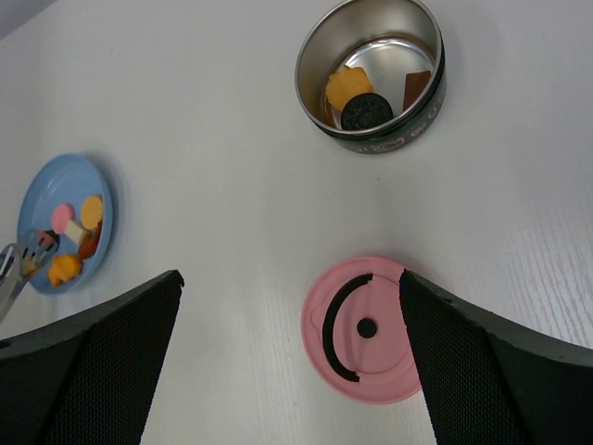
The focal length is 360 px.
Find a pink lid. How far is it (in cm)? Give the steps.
Pixel: (353, 326)
Opposite edges: (347, 260), (367, 402)
Apparent size = √((367 - 347)² + (402 - 260)²) = 143 px
Real size ≈ 11.9 cm
Distance from the camera = focal length · real size / apparent size = 360 · 11.9 / 143 = 30.0 cm
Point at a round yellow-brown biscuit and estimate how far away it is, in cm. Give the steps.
Pixel: (91, 215)
Opposite edges: (92, 196), (92, 230)
Apparent size = 230 - 196 = 34 px
Real size ≈ 4.7 cm
Distance from the camera = focal length · real size / apparent size = 360 · 4.7 / 34 = 49.8 cm
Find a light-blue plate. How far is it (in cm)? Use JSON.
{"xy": [69, 178], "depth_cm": 53.1}
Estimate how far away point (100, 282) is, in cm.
48.4
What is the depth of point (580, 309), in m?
0.256
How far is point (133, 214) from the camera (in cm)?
47.0
